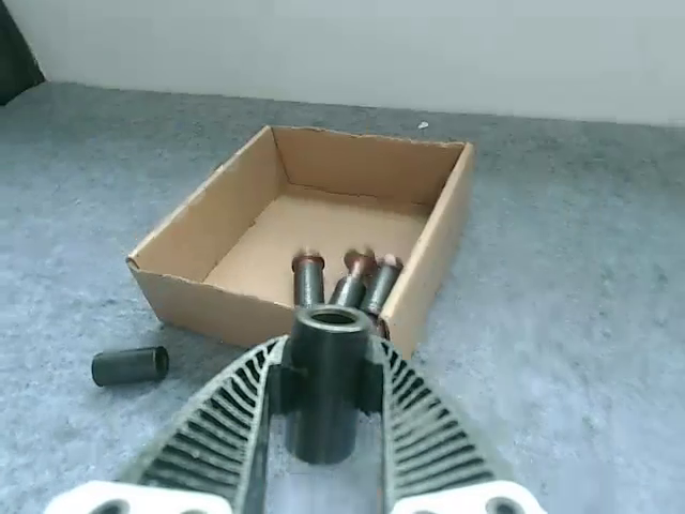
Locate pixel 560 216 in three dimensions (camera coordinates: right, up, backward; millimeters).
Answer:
(136, 27, -320)

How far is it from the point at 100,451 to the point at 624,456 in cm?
23.5

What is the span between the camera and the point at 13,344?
0.29 metres

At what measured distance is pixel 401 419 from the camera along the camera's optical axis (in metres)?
0.09

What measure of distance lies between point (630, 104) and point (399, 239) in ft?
0.76

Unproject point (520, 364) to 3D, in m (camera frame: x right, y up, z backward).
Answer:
(0.082, -0.053, -0.240)

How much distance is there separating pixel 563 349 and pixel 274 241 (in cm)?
19.4

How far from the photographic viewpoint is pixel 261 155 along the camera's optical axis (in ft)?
1.15

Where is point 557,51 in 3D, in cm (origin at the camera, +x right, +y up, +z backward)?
(16.1, 16.3, -38.5)

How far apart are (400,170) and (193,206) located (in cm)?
13.9

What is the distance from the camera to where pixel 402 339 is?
22.9 cm

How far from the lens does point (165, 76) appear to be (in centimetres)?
56.7

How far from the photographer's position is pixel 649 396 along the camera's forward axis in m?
0.22

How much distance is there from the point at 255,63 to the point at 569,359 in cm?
42.3

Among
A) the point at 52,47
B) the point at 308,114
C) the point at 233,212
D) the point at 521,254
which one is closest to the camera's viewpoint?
the point at 521,254

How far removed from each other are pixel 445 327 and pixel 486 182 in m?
0.14

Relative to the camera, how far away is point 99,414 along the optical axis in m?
0.25

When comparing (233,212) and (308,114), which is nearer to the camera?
(233,212)

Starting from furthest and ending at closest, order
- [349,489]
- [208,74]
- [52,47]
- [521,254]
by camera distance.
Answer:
[52,47]
[208,74]
[521,254]
[349,489]

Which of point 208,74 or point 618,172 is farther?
point 208,74

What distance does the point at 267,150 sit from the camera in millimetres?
353

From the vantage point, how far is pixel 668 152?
1.175ft
